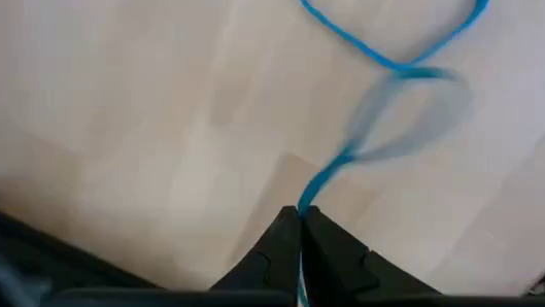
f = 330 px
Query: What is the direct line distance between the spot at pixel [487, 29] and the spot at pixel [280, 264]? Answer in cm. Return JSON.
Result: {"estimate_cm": 12.7}
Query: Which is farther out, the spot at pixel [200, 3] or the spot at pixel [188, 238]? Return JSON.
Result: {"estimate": "spot at pixel [188, 238]"}
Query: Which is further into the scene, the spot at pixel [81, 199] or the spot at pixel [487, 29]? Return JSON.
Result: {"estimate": "spot at pixel [81, 199]"}
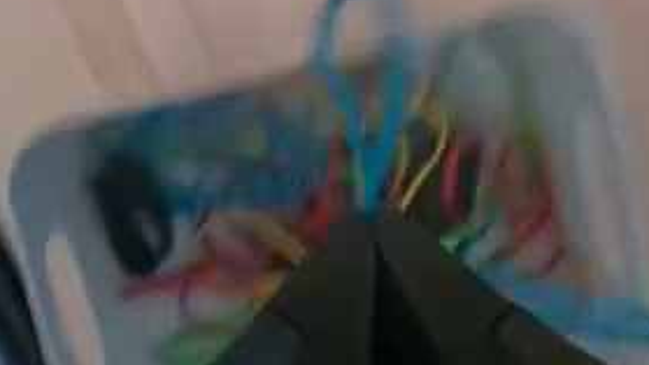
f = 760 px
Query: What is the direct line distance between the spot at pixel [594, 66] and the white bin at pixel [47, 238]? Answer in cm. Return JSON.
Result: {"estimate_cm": 19.1}
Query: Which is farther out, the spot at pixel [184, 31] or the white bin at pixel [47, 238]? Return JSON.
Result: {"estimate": "spot at pixel [184, 31]"}
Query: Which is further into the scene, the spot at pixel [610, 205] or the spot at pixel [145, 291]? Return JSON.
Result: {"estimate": "spot at pixel [145, 291]"}
